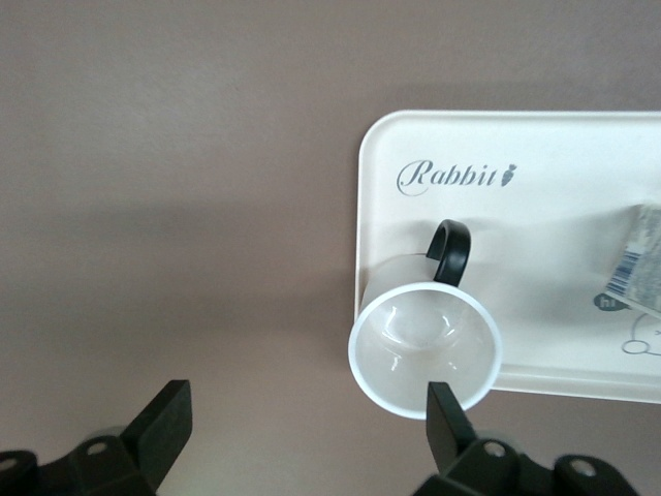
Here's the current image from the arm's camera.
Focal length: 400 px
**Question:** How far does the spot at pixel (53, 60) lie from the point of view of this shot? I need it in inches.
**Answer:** The range from the camera to the spot at pixel (53, 60) is 12.8 inches.

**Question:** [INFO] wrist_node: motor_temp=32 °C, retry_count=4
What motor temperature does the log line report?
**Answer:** The log line reports a motor temperature of 32 °C.

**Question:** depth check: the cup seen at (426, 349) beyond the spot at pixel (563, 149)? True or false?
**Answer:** True.

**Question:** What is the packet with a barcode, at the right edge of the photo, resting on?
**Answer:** A white tray

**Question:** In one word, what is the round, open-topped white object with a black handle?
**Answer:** Mug

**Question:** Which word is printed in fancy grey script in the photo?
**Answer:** The word printed in script is "Rabbit".

